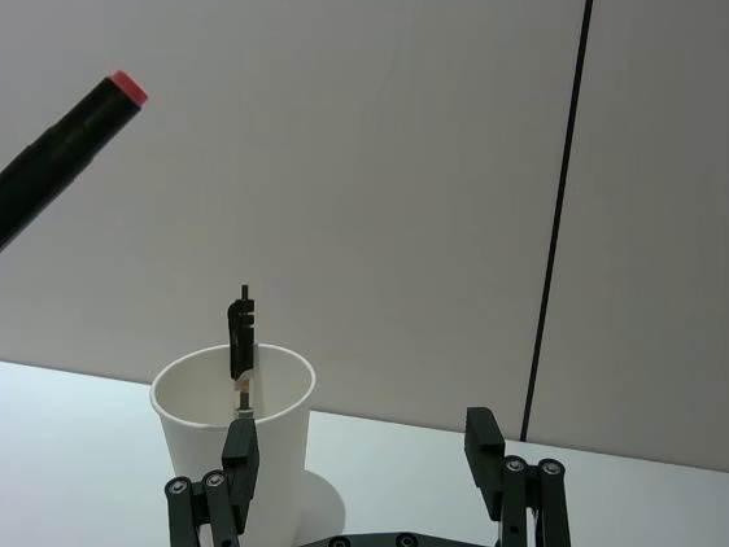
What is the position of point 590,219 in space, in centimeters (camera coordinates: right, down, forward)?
(14.8, -3.5, 33.7)

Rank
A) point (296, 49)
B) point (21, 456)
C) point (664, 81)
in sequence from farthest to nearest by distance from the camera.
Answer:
point (21, 456) > point (296, 49) > point (664, 81)

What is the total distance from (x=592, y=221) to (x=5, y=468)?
0.454 metres

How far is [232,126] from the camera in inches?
14.69

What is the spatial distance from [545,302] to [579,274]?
0.030 m

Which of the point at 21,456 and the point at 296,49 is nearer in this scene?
the point at 296,49

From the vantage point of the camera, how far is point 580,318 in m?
0.363

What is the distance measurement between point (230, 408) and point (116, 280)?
20.9 cm

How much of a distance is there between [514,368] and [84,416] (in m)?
0.354

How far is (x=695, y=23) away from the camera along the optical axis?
0.286m

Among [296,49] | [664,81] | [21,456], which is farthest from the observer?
[21,456]

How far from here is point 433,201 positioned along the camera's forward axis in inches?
14.12

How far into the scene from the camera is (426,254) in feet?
1.226

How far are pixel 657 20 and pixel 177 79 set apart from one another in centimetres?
31.2

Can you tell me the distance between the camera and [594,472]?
0.368 metres

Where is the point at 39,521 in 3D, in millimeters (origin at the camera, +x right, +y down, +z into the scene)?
(-215, 165, 328)

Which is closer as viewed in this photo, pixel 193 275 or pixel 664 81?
pixel 664 81

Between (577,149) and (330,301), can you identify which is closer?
(577,149)

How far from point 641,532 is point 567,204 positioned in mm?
213

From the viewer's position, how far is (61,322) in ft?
1.571

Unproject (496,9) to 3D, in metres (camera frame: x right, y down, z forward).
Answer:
(0.079, -0.158, 0.308)

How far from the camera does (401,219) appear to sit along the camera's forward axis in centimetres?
36.9

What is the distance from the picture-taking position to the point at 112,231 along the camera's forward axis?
0.430 meters
